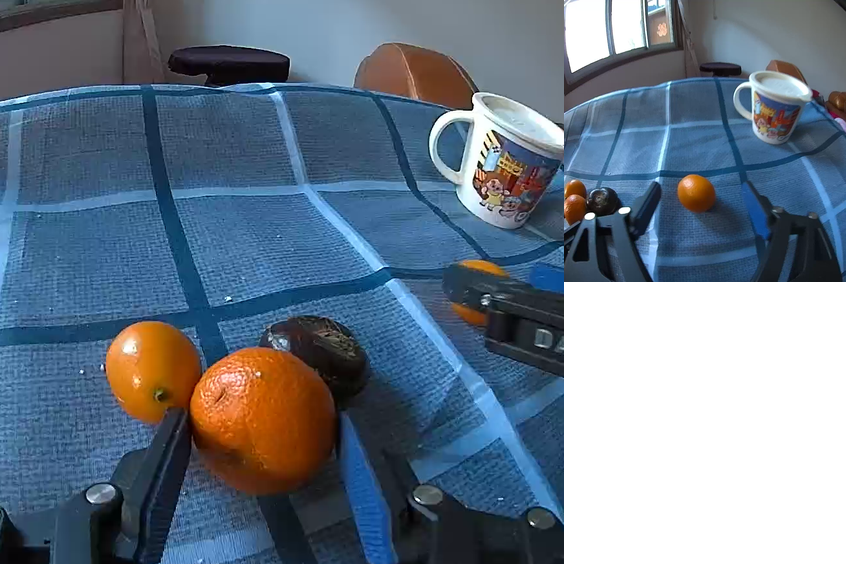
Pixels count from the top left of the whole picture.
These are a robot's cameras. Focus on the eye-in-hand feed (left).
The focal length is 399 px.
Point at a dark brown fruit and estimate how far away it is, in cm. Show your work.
Position in the image: (317, 352)
Edge pixels: (281, 320), (365, 381)
Apparent size = √((365 − 281)² + (381 − 320)²) = 104 px
Actual size ≈ 4.0 cm
Distance from the camera = focal length × actual size / apparent size = 399 × 4.0 / 104 = 15.3 cm
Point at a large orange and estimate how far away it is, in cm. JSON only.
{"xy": [261, 420], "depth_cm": 10.6}
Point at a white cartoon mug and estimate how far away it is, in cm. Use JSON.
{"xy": [502, 164], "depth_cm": 25.6}
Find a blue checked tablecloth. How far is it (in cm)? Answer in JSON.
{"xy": [75, 257], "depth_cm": 19.8}
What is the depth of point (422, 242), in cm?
25.5
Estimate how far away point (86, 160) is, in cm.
24.1
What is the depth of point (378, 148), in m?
0.31
